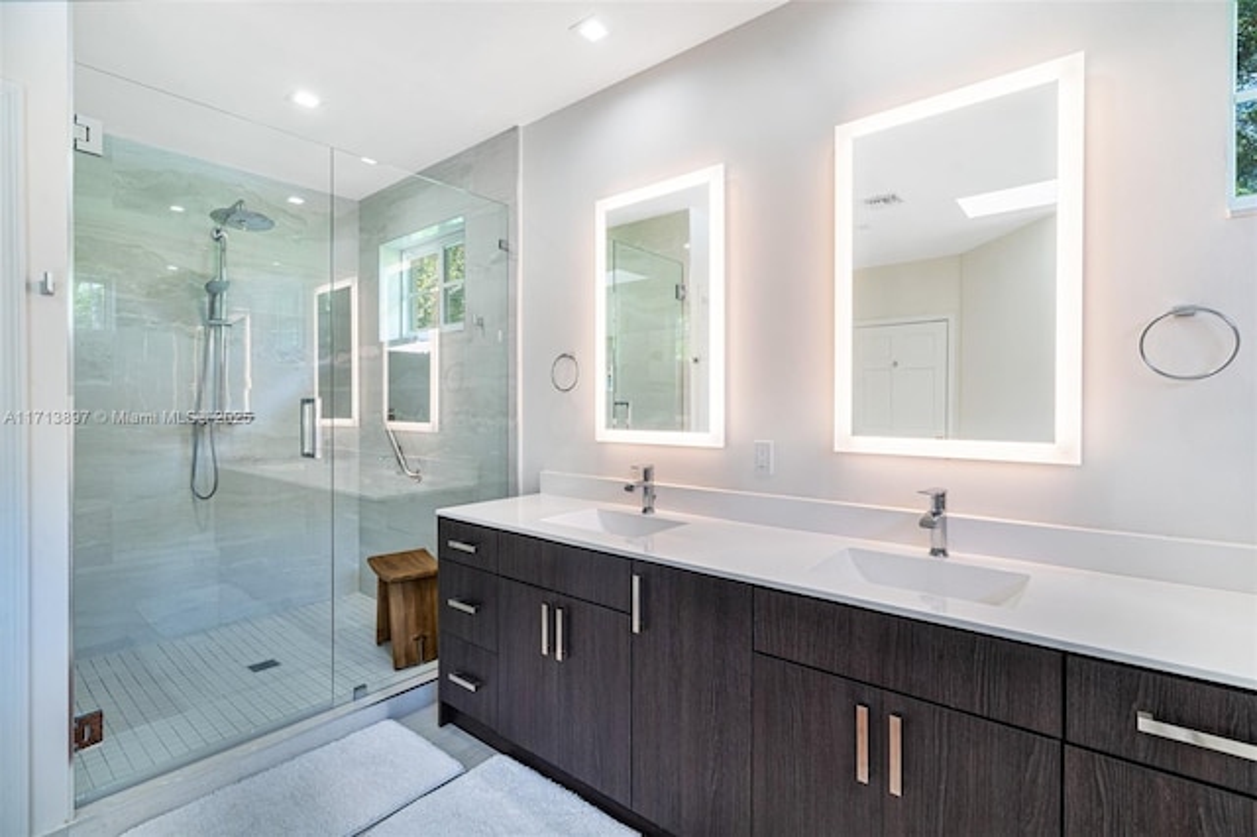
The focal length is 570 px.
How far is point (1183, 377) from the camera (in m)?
1.306
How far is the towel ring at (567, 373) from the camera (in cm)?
264.5
